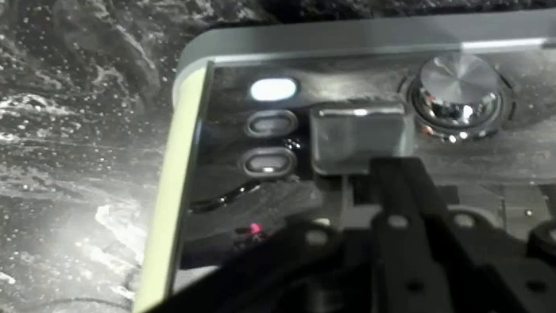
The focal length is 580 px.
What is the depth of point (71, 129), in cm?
29.9
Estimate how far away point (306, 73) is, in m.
0.217
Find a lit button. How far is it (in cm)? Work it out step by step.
Location: (274, 90)
Opposite edges: (248, 91), (297, 87)
Apparent span = sqrt((297 - 248)^2 + (91 - 87)^2) = 49 px
Real span ≈ 1.8 cm
Distance from the camera = focal length * real span / apparent span = 580 * 1.8 / 49 = 21.3 cm
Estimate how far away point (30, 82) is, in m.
0.276
